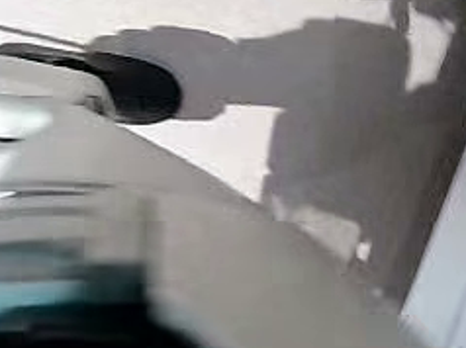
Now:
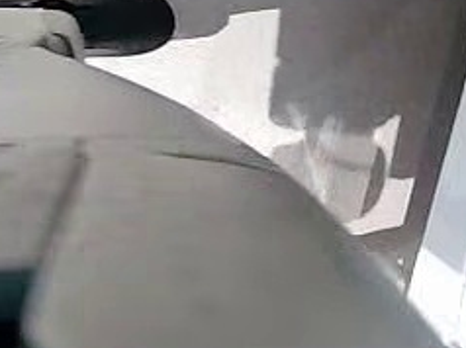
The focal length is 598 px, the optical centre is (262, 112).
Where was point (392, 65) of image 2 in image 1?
[375, 177]
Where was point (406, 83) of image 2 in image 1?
[386, 196]
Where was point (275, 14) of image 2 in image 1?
[269, 111]
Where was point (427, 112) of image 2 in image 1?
[404, 230]
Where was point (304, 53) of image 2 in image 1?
[294, 151]
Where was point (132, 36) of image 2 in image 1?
[135, 107]
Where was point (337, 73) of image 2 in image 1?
[322, 175]
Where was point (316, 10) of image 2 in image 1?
[311, 113]
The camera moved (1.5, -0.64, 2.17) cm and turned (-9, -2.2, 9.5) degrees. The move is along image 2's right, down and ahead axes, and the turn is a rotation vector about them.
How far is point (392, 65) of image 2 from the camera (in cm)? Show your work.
Same point in image 1: (375, 177)
Lens distortion: small
With the camera's turn undone = (375, 177) rotated by (9, 2.2, -9.5) degrees = (400, 62)
Parallax in x = 400 - 392 = 8 px, too small to triangulate
Depth ≈ 73.2 cm
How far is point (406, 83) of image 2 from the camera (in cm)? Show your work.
Same point in image 1: (386, 196)
Lens distortion: small
With the camera's turn undone = (386, 196) rotated by (9, 2.2, -9.5) degrees = (414, 79)
Parallax in x = 414 - 406 = 8 px, too small to triangulate
Depth ≈ 74.2 cm
